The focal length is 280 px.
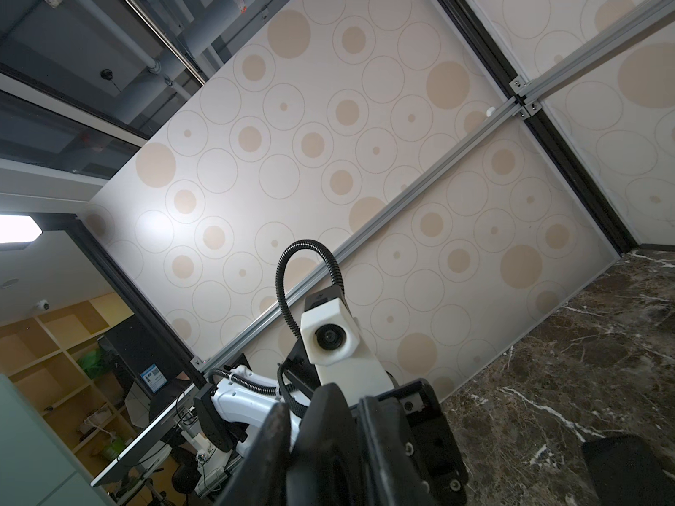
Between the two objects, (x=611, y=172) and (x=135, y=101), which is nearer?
(x=611, y=172)

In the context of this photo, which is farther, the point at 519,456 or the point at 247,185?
the point at 247,185

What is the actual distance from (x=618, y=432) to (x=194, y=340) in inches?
33.24

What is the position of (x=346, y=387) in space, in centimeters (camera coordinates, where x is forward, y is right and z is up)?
(20.6, 0.6, -9.1)

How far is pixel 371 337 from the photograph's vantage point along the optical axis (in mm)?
749

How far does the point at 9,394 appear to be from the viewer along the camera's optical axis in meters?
1.789

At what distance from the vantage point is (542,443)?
482mm

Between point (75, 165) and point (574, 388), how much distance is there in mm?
3100

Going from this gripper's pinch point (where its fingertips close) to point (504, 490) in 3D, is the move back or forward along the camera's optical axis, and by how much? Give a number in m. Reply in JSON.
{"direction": "forward", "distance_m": 0.370}

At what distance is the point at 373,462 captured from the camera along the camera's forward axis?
0.068 metres

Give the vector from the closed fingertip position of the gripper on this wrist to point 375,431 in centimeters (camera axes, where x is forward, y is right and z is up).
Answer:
(-1.8, 1.5, 0.5)

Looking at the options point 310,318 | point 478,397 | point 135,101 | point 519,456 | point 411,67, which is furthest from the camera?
point 135,101

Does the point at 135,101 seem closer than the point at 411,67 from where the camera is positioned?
No

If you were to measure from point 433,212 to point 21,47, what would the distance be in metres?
3.134

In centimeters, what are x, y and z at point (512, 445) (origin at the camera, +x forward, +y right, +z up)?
(51.1, 30.4, -31.5)

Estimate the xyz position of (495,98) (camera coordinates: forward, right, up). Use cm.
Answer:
(70.8, 38.2, 35.5)

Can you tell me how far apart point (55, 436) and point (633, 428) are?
291.4 centimetres

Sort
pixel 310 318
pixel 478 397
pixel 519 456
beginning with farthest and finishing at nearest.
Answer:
pixel 478 397, pixel 519 456, pixel 310 318

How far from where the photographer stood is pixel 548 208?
2.402ft

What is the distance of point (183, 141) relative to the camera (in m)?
0.695

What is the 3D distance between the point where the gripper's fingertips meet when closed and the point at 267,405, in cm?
33.4

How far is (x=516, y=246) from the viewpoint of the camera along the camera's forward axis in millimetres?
738

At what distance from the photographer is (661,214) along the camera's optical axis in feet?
2.023

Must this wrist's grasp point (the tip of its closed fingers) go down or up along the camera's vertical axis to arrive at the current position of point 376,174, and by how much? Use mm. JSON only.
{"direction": "up", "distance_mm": 234}

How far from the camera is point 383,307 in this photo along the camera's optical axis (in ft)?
2.439

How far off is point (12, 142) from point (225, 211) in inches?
97.23

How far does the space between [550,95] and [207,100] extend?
0.798 m
